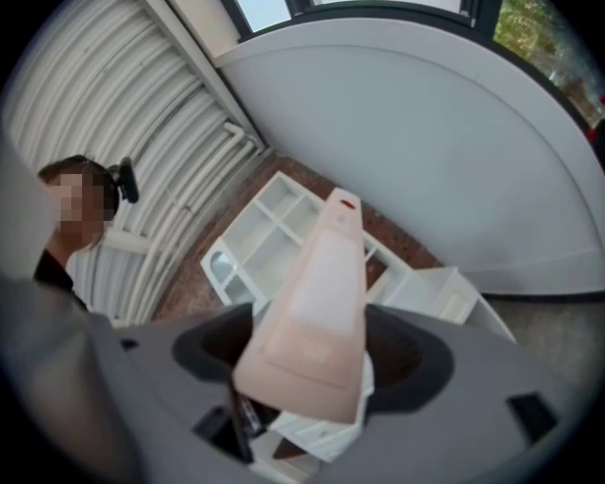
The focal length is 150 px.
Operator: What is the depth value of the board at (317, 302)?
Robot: approx. 9.0 cm
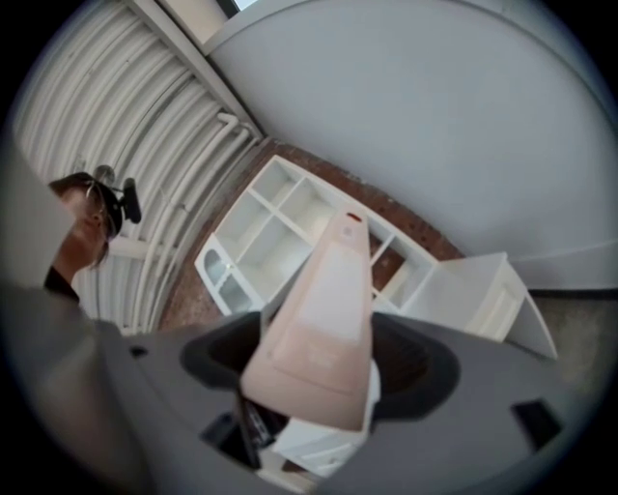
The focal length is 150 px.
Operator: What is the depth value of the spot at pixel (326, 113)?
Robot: approx. 64.3 cm
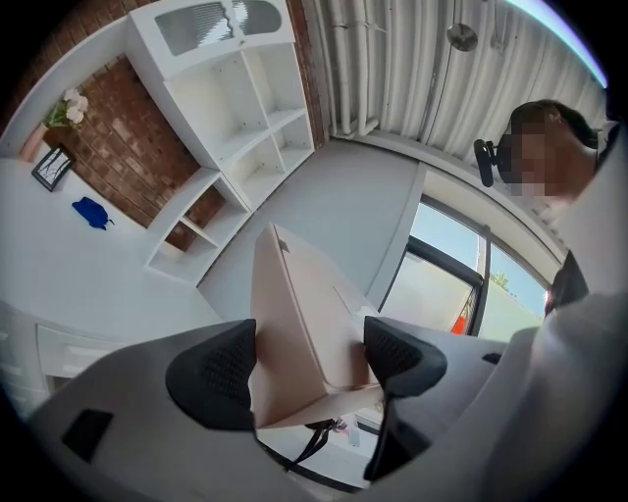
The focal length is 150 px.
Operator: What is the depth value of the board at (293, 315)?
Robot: approx. 7.8 cm
